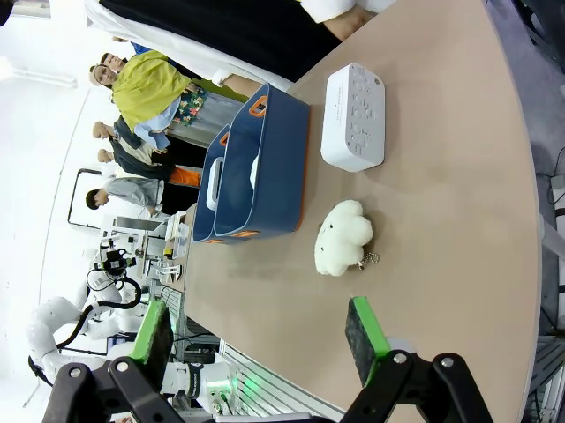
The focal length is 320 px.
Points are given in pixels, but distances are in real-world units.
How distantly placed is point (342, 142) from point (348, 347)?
0.841 feet

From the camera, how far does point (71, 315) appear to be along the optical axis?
3.135 feet

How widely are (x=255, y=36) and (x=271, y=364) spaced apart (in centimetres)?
68.7

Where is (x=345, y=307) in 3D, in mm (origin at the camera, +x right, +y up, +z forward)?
(83, -118, 406)

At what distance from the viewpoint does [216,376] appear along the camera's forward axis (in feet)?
3.247

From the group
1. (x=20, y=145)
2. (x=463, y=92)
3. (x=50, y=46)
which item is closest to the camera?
(x=463, y=92)

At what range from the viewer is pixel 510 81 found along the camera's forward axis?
241 millimetres

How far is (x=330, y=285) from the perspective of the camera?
1.456 feet

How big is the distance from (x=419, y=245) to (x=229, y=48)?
1.978 feet

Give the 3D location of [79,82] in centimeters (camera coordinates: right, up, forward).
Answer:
(-355.5, 237.2, 445.0)

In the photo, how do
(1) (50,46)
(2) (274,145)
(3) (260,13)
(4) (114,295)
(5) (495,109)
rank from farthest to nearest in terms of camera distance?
(1) (50,46) → (4) (114,295) → (3) (260,13) → (2) (274,145) → (5) (495,109)

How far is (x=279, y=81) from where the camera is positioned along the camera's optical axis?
738 mm

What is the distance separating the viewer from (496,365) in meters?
0.211

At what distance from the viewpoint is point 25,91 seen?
13.030 feet

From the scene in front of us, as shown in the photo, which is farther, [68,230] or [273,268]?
[68,230]

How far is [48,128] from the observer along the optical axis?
4258 mm

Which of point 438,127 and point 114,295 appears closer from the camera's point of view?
point 438,127

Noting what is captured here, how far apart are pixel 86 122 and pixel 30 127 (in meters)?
1.073

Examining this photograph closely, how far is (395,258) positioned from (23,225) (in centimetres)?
552.5

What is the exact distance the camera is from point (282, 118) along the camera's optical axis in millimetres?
542

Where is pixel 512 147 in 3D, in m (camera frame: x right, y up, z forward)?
(0.213, 0.065, 0.238)

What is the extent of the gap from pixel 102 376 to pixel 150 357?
20 mm

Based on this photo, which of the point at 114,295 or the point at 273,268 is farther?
the point at 114,295
